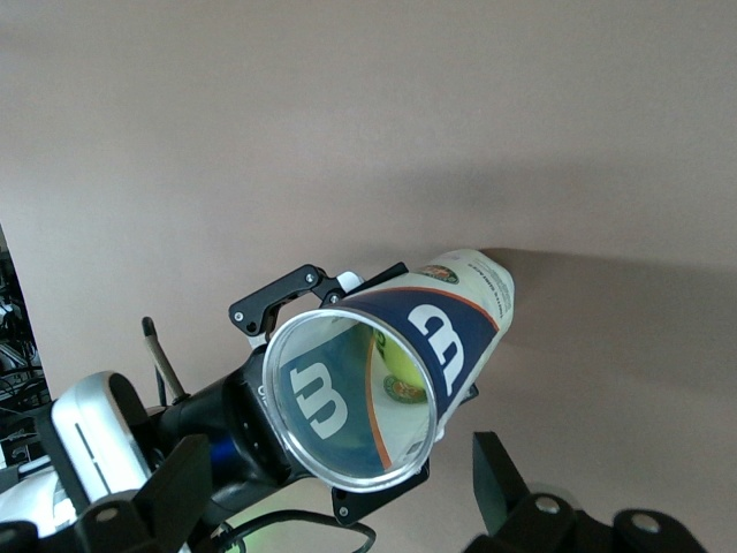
Prompt: Say how far the tool tip is from the can seen at (370,373). Answer in a sentence.
Response: The can seen at (370,373) is 2.6 in away.

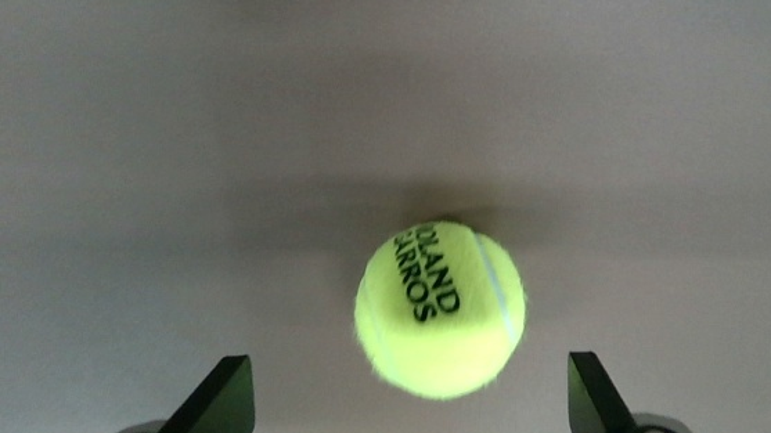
Prompt: Say how far the tool tip is from the yellow tennis ball seen at (440,300). Answer in a sentence.
Response: The yellow tennis ball seen at (440,300) is 1.1 in away.

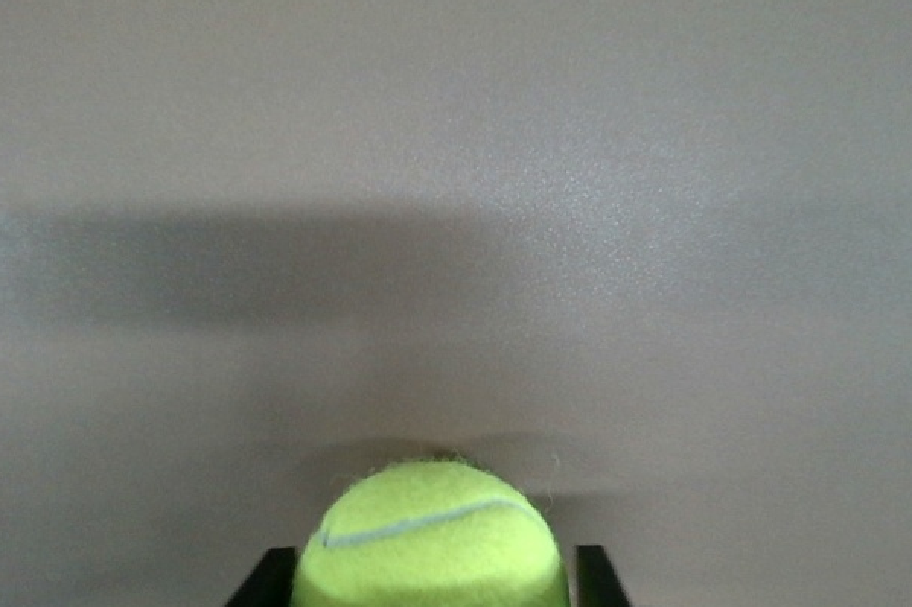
Prompt: Say how far the tool tip is from the yellow tennis ball seen at (433,600). Answer in a sentence.
Response: The yellow tennis ball seen at (433,600) is 2.0 in away.

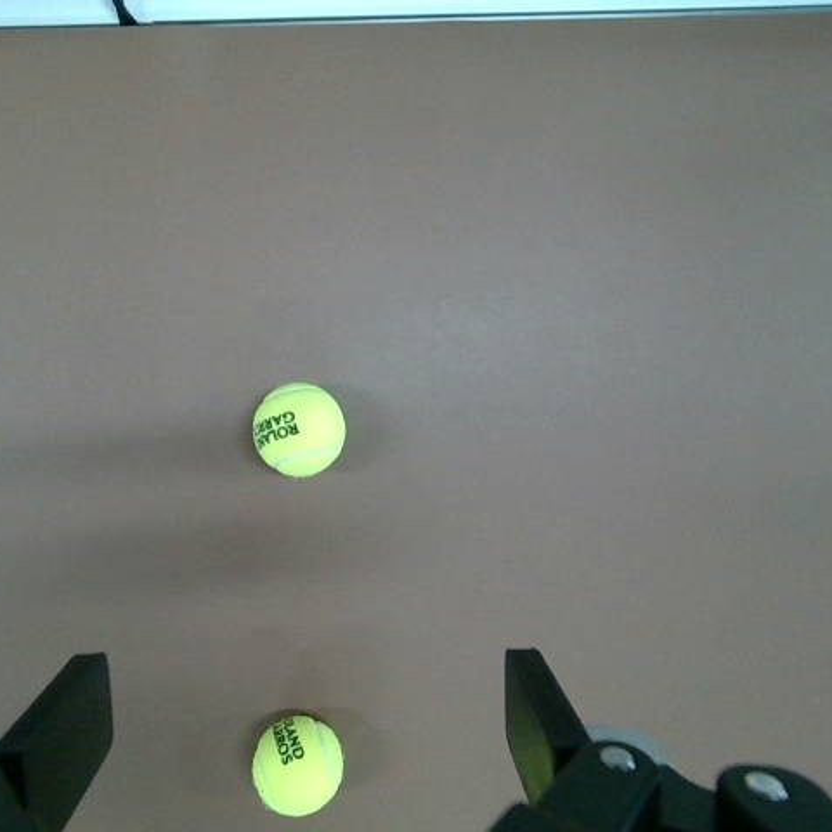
Prompt: Say how far the tool tip is from the yellow tennis ball seen at (300,758). Answer in a sentence.
Response: The yellow tennis ball seen at (300,758) is 14.2 in away.

